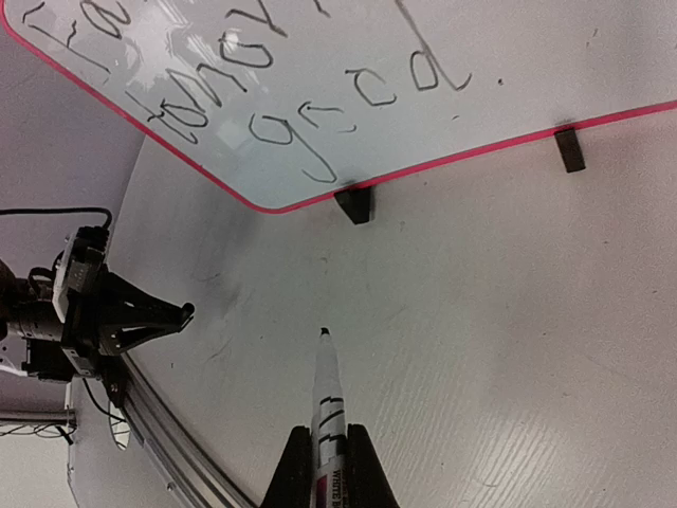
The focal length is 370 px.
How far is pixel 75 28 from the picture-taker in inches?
5.84

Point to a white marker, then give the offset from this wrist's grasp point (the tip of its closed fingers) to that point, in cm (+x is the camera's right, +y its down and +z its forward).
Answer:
[327,381], offset (-0.3, -1.2, 1.6)

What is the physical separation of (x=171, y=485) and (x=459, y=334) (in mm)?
385

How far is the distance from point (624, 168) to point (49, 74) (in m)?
0.81

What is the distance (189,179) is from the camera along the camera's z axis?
1.535 feet

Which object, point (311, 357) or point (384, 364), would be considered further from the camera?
point (311, 357)

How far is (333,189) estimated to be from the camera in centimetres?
27.2

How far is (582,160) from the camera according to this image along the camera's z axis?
0.18m

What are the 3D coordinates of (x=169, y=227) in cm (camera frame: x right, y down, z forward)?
(-22.6, -4.1, 47.8)

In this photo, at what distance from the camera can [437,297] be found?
9.16 inches

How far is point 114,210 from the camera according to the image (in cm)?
65.2

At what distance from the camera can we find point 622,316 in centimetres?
15.8

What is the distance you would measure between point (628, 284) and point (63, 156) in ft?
2.64

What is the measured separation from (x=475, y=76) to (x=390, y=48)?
0.05 m

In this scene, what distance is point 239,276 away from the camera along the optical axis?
35.9cm

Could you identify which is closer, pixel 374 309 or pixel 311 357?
pixel 374 309

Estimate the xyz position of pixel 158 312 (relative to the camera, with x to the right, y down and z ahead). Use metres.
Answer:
(-0.153, 0.050, 0.298)

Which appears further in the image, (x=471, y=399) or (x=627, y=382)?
(x=471, y=399)
